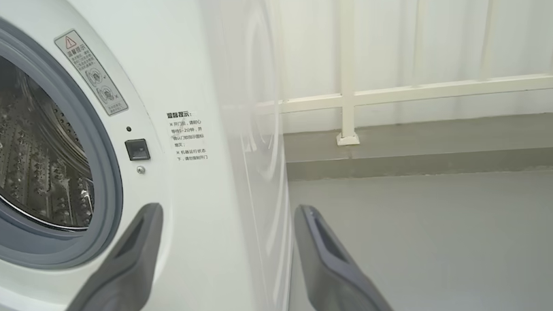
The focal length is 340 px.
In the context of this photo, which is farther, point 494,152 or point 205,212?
point 494,152

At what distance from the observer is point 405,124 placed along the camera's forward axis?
1.230 metres

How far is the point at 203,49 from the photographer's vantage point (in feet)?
0.791

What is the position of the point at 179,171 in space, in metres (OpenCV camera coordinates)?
(-0.087, 0.015, 0.289)

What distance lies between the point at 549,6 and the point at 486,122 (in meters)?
0.368

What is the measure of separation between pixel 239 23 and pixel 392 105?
970 mm

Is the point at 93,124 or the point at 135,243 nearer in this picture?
the point at 135,243

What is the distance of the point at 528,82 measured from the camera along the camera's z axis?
1018mm

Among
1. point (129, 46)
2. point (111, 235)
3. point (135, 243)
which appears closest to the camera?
point (135, 243)

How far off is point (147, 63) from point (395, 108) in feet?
3.568

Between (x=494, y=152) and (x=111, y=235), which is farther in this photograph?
(x=494, y=152)

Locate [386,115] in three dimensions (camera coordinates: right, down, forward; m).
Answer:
(0.367, -0.136, 1.225)

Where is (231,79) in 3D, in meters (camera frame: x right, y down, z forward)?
(-0.039, -0.066, 0.288)

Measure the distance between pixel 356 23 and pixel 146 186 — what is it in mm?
868

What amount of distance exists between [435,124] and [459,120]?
7.7cm

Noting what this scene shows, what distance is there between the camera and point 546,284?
27.09 inches

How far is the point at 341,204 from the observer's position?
3.233ft

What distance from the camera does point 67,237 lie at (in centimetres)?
41.8

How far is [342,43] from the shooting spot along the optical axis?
968mm

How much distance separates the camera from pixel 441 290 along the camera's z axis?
69.7 cm

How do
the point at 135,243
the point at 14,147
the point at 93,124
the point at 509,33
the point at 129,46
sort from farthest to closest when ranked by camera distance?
the point at 509,33 > the point at 14,147 > the point at 93,124 > the point at 129,46 > the point at 135,243

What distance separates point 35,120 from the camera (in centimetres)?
59.5

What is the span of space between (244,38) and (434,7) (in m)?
0.828
